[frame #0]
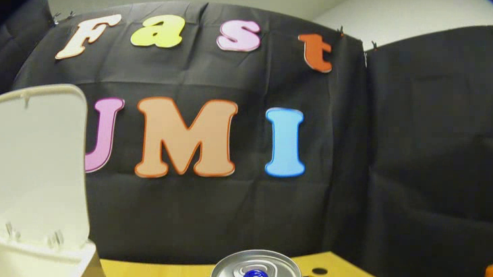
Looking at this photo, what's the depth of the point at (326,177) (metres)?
0.737
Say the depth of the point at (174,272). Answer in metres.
0.493
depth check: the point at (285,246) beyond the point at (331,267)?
yes
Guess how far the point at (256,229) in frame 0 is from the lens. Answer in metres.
0.689
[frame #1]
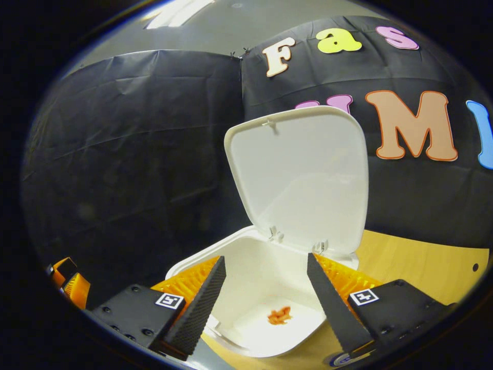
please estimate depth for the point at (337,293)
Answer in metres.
0.069
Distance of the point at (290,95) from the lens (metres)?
0.773
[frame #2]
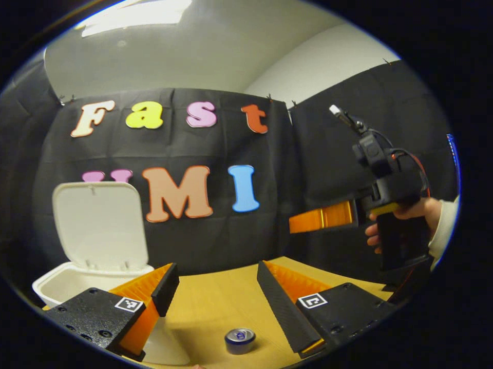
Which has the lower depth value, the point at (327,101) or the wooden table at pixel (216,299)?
wooden table at pixel (216,299)
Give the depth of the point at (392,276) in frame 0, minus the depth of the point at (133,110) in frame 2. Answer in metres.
-0.126
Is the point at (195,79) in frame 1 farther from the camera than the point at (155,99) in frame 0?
yes
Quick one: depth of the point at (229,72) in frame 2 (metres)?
1.538
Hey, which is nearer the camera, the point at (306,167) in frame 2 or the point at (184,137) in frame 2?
point at (184,137) in frame 2
